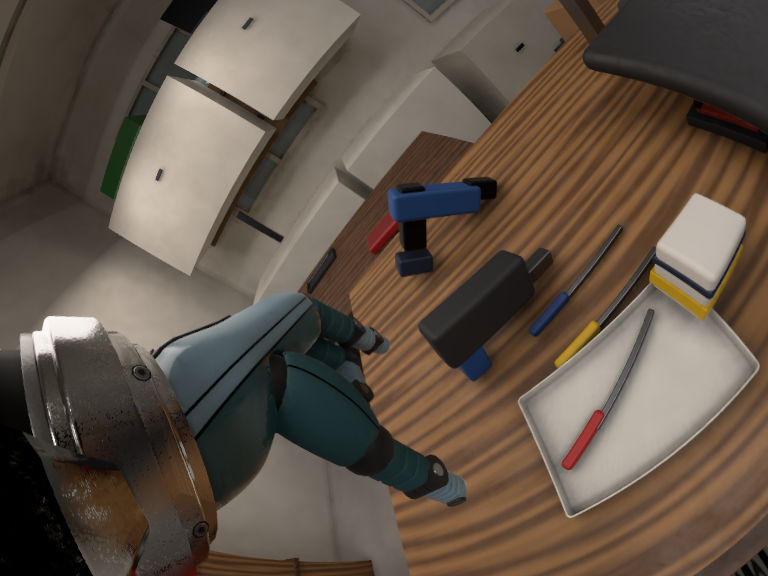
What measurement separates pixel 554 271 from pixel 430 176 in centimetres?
85.6

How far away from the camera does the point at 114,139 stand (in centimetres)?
192.2

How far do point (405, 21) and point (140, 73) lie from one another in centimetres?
256.6

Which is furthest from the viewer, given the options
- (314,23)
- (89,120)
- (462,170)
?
(89,120)

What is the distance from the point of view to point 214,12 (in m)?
1.229

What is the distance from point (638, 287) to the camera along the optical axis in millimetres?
336

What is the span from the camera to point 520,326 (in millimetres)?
492

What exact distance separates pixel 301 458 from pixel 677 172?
2.647 meters

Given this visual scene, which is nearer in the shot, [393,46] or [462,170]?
[462,170]

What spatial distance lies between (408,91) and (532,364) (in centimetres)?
212.2

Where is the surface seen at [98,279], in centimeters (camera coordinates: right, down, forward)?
(-248.9, -7.4, 179.7)

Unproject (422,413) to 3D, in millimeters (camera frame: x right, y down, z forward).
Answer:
(78, 256, 576)

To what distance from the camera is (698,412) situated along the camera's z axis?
194mm

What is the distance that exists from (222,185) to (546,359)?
230.9 centimetres

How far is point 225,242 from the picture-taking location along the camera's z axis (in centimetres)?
284.2

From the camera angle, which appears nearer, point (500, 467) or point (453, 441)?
point (500, 467)

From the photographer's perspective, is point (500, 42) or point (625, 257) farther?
point (500, 42)

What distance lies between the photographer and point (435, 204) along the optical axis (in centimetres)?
66.6

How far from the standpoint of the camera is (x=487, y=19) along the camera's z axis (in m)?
1.596

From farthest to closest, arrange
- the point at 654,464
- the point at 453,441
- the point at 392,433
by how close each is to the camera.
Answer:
the point at 392,433, the point at 453,441, the point at 654,464

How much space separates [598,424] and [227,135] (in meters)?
2.402

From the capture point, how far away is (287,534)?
4.863 ft

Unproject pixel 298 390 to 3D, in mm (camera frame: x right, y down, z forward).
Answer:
(-22, 26, 73)
